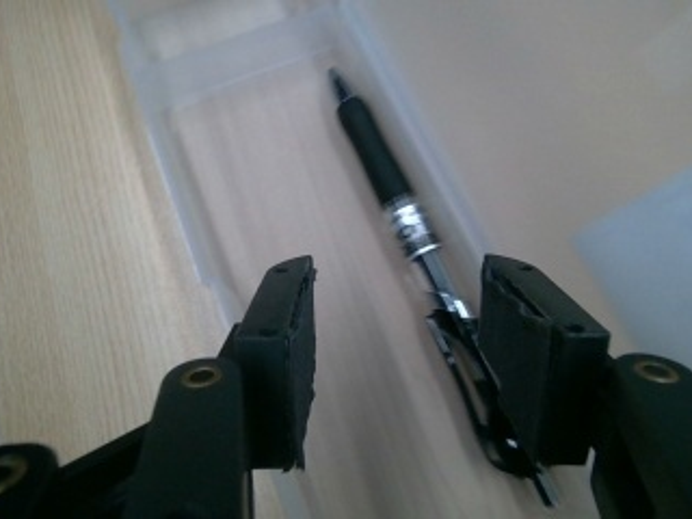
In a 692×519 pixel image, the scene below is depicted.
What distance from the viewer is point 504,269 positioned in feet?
0.30

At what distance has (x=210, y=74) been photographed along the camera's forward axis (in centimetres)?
17.0

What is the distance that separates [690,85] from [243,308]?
17.9 centimetres

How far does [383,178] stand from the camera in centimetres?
15.0

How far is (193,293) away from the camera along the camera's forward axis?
5.77 inches

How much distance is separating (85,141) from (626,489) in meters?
0.18

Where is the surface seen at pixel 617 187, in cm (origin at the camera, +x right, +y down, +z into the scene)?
(9.2, -2.5, 15.7)

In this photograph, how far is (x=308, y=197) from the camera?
6.13 inches

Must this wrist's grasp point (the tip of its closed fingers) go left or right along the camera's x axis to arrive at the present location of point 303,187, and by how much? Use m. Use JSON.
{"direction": "left", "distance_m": 0.026}

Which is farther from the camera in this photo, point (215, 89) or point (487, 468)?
point (215, 89)

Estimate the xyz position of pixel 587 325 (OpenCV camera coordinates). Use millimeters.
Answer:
(37, 10, 70)

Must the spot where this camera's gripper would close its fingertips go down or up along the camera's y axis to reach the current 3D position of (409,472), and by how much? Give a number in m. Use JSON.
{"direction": "down", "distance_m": 0.053}

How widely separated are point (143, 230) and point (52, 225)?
0.03m

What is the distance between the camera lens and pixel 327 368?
139 mm

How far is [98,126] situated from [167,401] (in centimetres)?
13.6

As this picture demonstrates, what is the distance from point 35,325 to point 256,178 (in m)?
0.08

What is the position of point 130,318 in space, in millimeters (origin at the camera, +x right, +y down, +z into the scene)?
(-65, 18, 144)

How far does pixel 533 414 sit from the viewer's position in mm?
75

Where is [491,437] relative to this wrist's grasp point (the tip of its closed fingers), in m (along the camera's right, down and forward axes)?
(0.029, 0.044, 0.019)

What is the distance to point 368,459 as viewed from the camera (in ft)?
0.43

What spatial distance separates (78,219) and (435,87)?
130 mm

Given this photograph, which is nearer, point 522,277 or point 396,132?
point 522,277

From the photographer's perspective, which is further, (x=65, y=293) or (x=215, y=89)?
(x=215, y=89)

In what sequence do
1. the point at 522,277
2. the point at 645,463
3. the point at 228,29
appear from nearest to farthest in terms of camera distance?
the point at 645,463
the point at 522,277
the point at 228,29

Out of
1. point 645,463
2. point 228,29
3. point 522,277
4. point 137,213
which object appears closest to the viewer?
point 645,463

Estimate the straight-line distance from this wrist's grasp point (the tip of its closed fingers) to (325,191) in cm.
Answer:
5.6

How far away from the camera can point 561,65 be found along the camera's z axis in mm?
171
